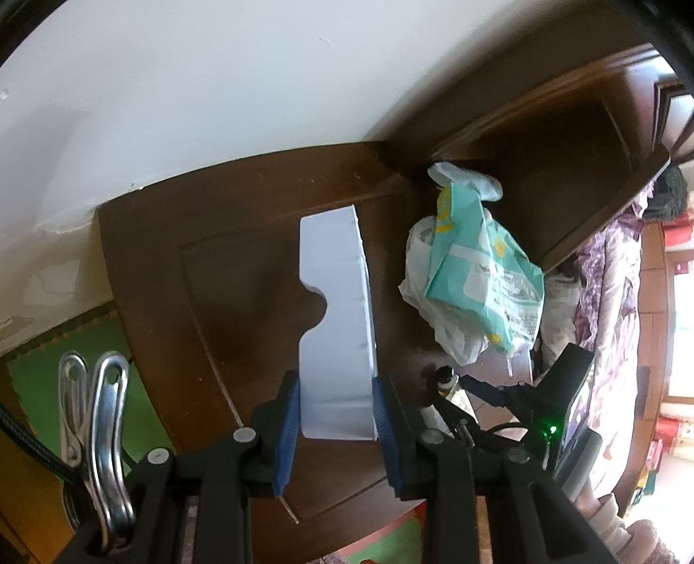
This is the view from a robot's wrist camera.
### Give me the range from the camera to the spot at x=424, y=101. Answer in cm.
approx. 22.3 cm

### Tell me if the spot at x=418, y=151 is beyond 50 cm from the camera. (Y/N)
N

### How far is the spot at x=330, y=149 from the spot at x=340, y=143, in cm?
approx. 1.5 cm

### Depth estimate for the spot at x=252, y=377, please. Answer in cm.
approx. 21.3 cm

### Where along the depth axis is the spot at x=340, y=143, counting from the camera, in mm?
approx. 273 mm

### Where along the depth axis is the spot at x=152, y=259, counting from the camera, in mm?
approx. 190 mm

